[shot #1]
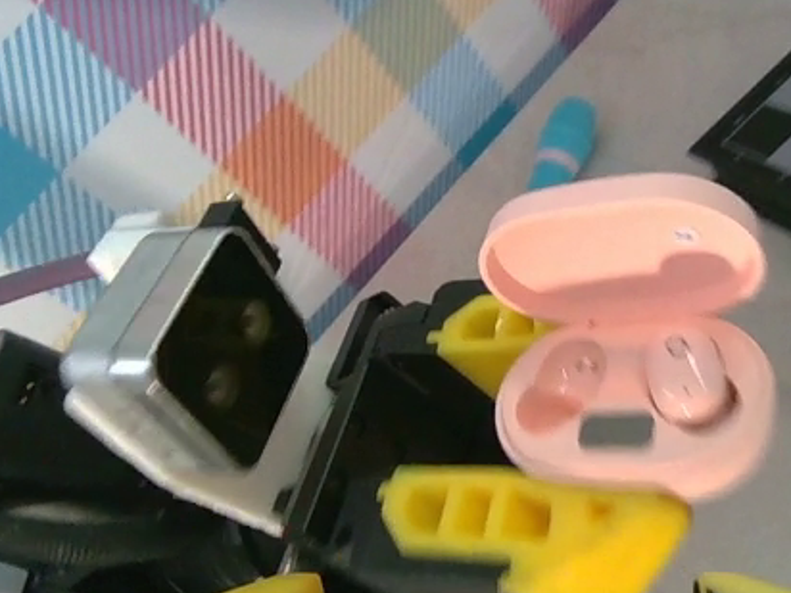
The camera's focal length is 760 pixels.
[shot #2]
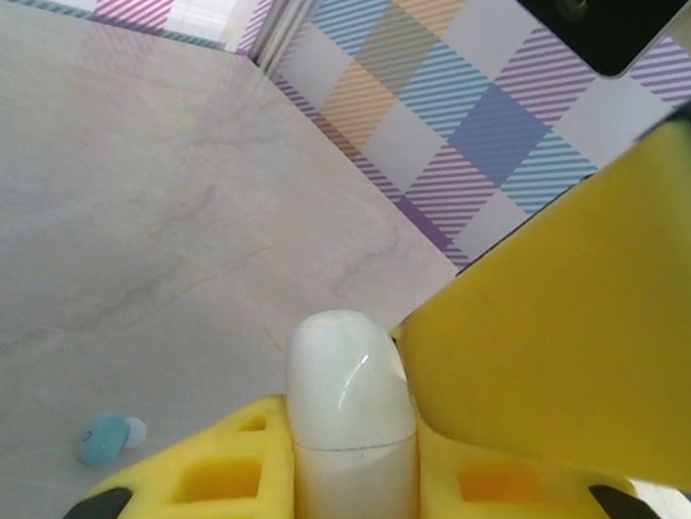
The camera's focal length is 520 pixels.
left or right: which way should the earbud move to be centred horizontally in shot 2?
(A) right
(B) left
(A) right
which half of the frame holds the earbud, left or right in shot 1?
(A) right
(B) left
(A) right
